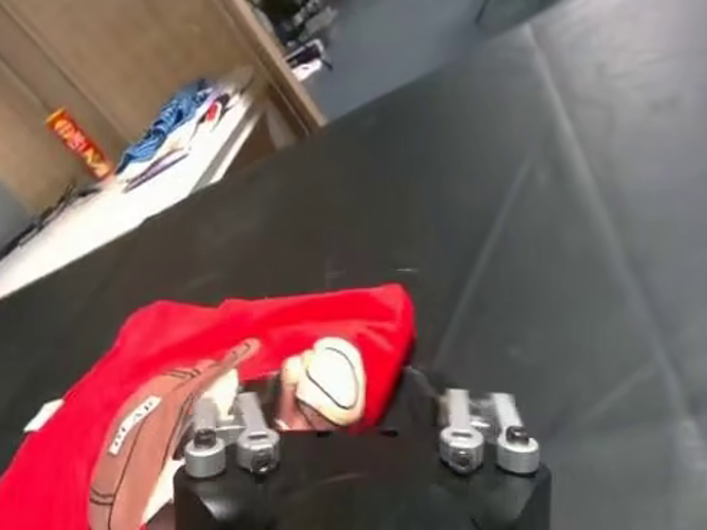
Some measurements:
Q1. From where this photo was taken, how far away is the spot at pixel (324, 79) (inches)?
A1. Around 157.4 inches.

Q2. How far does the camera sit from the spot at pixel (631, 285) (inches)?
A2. Somewhere near 8.6 inches.

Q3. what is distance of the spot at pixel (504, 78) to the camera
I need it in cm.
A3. Approximately 41.9 centimetres.

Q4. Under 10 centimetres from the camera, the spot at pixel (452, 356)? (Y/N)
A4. N

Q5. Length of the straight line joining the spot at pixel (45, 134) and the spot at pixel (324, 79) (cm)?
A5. Around 287.6 centimetres, point to point.

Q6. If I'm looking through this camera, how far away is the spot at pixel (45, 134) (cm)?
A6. I'd estimate 146.2 centimetres.

